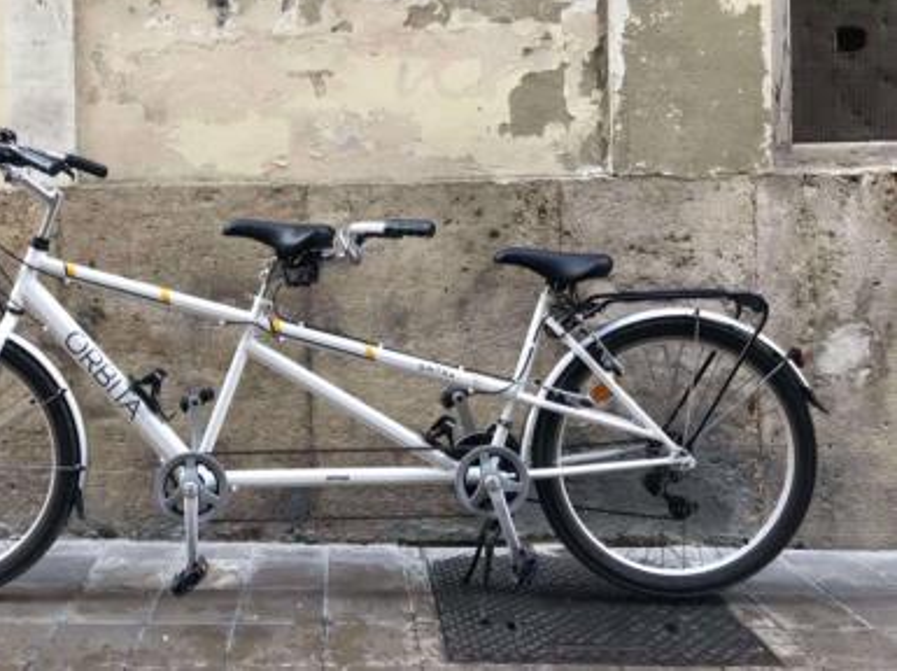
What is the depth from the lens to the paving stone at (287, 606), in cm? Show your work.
Opposite edges: (239, 605), (325, 605)
Real size parallel to the image plane ≈ 26.9 cm
Size in the image = 325 - 239 = 86 px
Focal length ≈ 1260 px
Distance = focal length * real size / size in the image = 1260 * 26.9 / 86 = 394.1 cm
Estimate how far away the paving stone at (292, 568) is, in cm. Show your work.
Opposite edges: (252, 575), (325, 575)
Real size parallel to the image plane ≈ 25.0 cm
Size in the image = 325 - 252 = 73 px
Distance = focal length * real size / size in the image = 1260 * 25.0 / 73 = 431.5 cm
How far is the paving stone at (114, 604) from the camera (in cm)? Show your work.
Opposite edges: (66, 607), (159, 607)
Real size parallel to the image plane ≈ 29.5 cm
Size in the image = 159 - 66 = 93 px
Distance = focal length * real size / size in the image = 1260 * 29.5 / 93 = 399.7 cm
